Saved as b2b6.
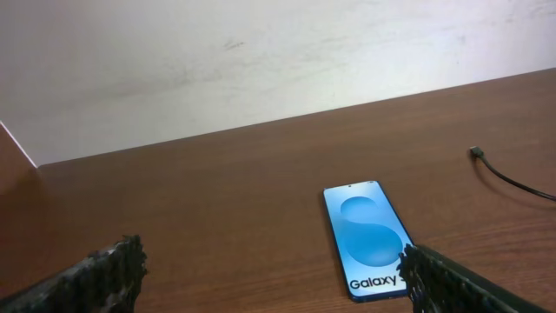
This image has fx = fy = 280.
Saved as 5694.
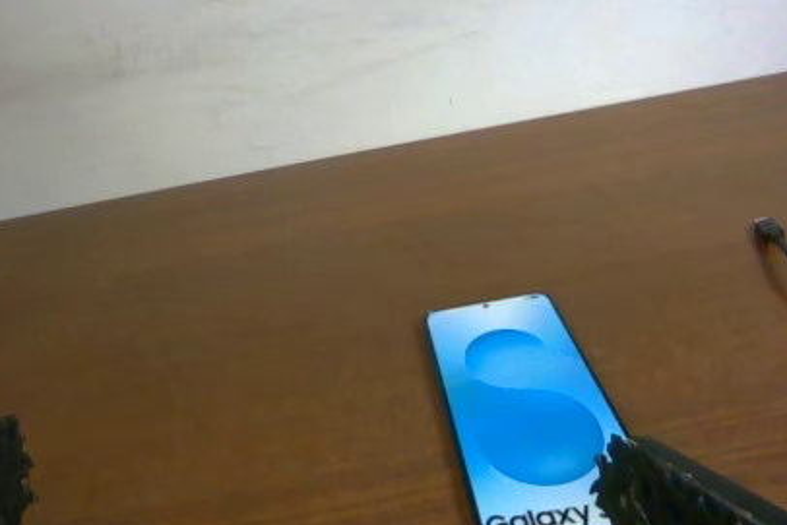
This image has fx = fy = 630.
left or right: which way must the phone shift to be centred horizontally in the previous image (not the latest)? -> Left
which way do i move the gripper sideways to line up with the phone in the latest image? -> Right
